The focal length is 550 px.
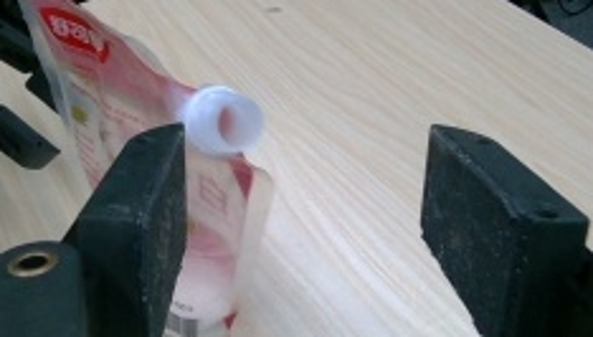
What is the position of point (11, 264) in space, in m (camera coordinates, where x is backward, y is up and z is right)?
(-0.065, -0.012, -0.035)

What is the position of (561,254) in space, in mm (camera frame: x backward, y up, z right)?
(-75, -11, 34)

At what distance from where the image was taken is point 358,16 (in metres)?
0.53

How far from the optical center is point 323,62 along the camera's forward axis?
47.9 centimetres

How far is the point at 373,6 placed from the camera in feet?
1.77

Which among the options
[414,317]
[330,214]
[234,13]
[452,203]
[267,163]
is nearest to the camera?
[452,203]

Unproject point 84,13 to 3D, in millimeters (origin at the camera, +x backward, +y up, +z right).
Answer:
(-200, 59, -80)

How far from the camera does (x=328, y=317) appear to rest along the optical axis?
0.33 m

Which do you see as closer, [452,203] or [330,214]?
[452,203]

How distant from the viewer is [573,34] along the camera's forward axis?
61.70 inches

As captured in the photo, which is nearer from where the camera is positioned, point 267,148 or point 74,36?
point 74,36

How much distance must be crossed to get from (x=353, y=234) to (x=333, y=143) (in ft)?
0.27

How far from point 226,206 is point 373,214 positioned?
0.19 meters

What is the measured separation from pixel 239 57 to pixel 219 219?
286mm

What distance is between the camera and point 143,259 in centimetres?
7.1

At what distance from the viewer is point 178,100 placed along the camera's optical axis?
6.32 inches

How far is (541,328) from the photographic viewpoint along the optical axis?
0.08 metres

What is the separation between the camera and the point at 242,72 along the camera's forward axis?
46.3 cm

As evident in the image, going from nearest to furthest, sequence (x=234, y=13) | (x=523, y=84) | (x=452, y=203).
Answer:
(x=452, y=203), (x=523, y=84), (x=234, y=13)

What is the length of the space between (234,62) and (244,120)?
1.060ft

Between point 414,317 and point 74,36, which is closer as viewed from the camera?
point 74,36

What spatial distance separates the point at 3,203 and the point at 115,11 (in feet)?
0.76

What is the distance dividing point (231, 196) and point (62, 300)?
0.464 feet
